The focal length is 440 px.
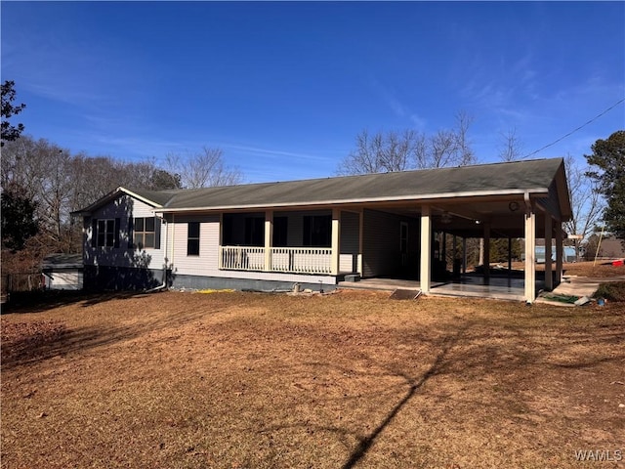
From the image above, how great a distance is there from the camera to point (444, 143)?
36.5 metres

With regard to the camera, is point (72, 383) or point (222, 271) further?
point (222, 271)

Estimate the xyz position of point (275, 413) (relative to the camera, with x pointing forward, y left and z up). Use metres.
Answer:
(4.25, 0.35, -1.73)

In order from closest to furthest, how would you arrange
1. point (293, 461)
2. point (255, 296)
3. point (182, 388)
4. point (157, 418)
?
point (293, 461) < point (157, 418) < point (182, 388) < point (255, 296)

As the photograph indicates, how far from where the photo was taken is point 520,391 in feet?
15.3

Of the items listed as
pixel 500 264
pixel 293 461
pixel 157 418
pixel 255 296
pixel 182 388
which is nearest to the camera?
pixel 293 461

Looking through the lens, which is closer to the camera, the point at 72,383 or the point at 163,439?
the point at 163,439

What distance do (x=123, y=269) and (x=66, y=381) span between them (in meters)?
14.5

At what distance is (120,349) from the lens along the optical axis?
7230 millimetres

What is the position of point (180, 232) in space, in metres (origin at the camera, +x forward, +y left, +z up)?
(17.62, 5.29, 0.10)

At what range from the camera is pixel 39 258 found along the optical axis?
1265 inches

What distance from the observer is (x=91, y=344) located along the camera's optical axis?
308 inches

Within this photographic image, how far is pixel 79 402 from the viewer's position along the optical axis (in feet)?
15.8

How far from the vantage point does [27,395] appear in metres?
5.17

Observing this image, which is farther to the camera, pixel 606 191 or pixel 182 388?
pixel 606 191

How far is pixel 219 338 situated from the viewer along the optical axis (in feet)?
24.8

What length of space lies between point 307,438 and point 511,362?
3287 mm

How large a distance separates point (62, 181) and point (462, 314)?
127 ft

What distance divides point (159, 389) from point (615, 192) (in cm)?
3649

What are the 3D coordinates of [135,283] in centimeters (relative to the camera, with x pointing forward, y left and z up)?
(1869, 751, -209)

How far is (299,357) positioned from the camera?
6262mm

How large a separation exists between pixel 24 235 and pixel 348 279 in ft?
41.3

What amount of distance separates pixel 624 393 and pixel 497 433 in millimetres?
1808
